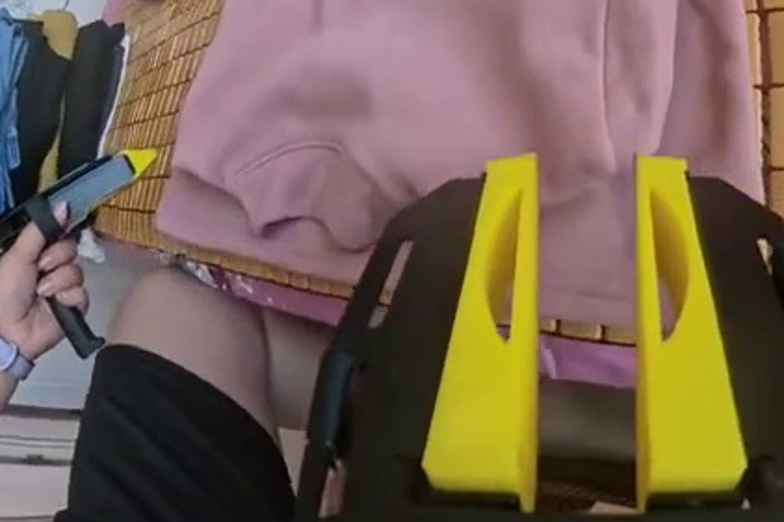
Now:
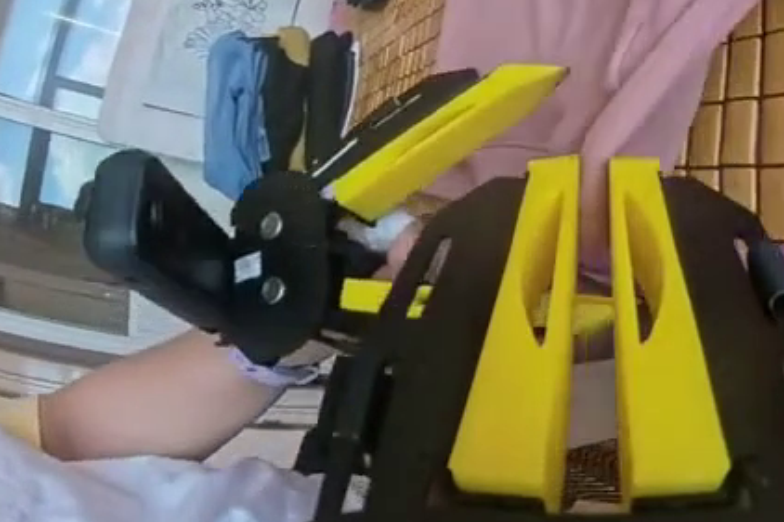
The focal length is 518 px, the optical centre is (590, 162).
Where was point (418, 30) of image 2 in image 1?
[193, 33]
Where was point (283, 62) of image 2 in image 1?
[44, 51]
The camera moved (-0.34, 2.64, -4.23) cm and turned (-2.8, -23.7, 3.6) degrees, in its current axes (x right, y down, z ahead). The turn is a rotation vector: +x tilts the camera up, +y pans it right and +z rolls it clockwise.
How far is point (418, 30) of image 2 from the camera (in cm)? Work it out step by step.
In image 1: (193, 33)
Lens distortion: too large to triangulate
Estimated depth ≈ 70.7 cm
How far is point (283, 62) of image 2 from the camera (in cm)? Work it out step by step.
In image 1: (44, 51)
Lens distortion: too large to triangulate
Estimated depth ≈ 76.6 cm
